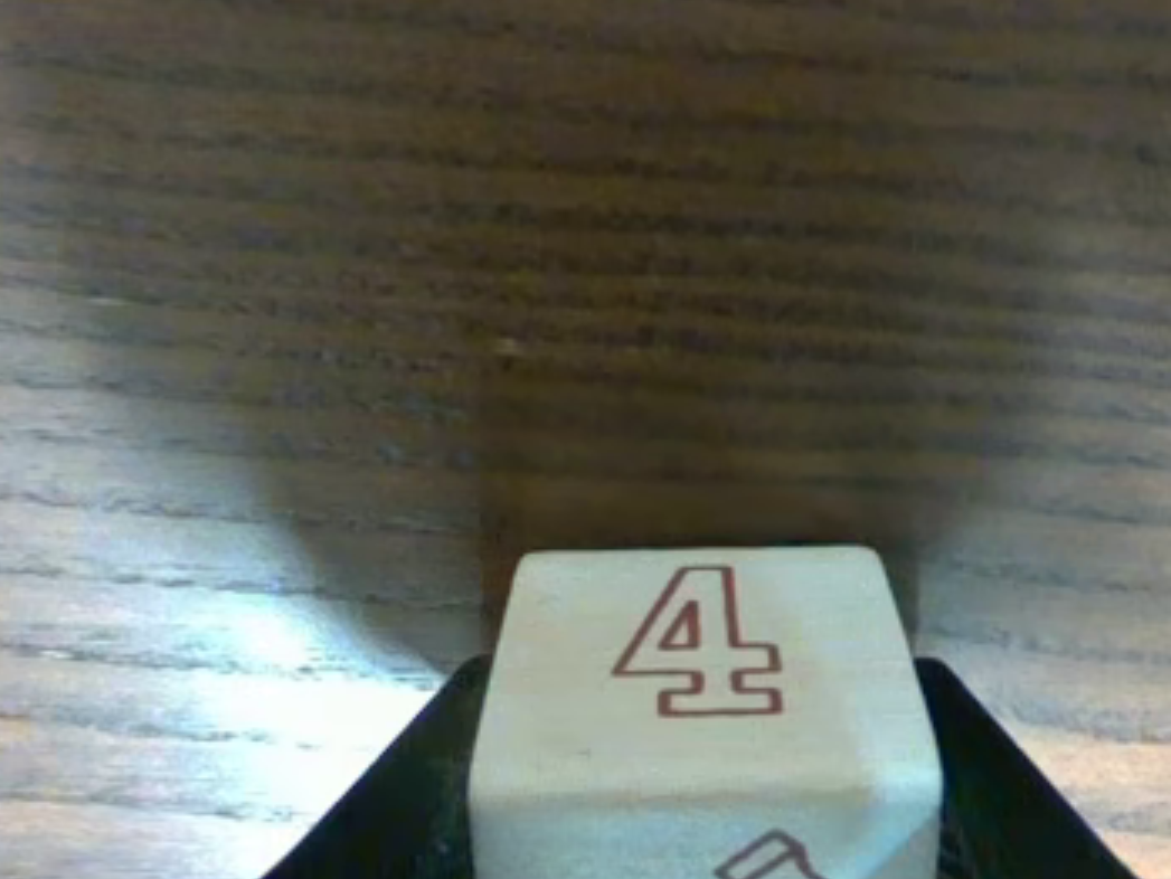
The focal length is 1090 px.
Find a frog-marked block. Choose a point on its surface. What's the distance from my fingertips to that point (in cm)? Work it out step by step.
Where the fingertips would meet: at (693, 720), depth ≈ 9.5 cm
Frog-marked block: at (706, 763), depth ≈ 7.1 cm
Forward = object depth - fingertip depth = 7.1 - 9.5 = -2.4 cm
Right of the fingertips ≈ 0.1 cm
Down from the fingertips ≈ -0.6 cm
Total distance = √(forward² + right² + down²) = √((-2.4)² + 0.1² + (-0.6)²) = 2.5 cm
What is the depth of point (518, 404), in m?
0.090
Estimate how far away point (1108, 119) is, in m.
0.086
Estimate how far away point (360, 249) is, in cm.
8.4
